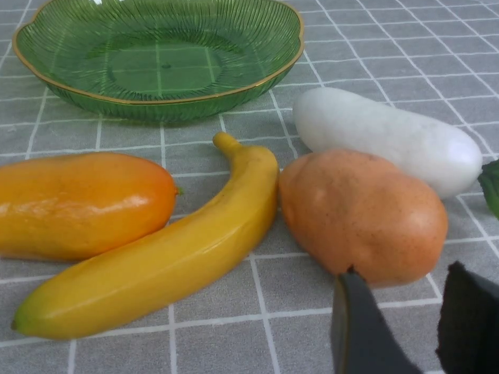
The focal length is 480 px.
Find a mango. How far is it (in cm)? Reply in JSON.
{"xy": [59, 204], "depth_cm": 23.9}
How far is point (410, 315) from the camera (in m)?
0.250
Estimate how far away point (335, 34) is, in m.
0.509
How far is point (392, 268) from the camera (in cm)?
22.4
